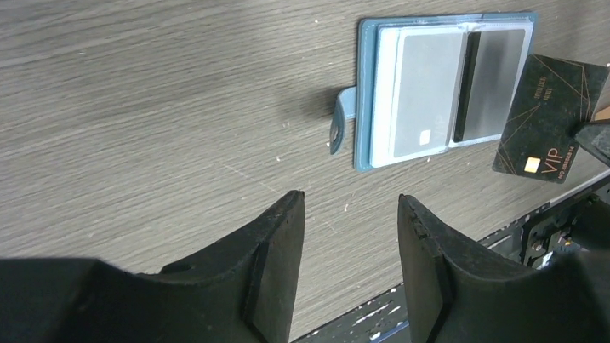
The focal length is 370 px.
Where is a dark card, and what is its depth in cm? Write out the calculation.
Position in the image: (561, 83)
Edges: (529, 177), (569, 60)
Apparent size = sqrt((569 - 529)^2 + (177 - 60)^2) = 124 px
True size: about 8.3 cm
Depth = focal length * true size / apparent size = 370 * 8.3 / 124 = 24.8 cm
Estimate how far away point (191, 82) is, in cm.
18.7
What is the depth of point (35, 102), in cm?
15.9
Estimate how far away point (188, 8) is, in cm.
17.2
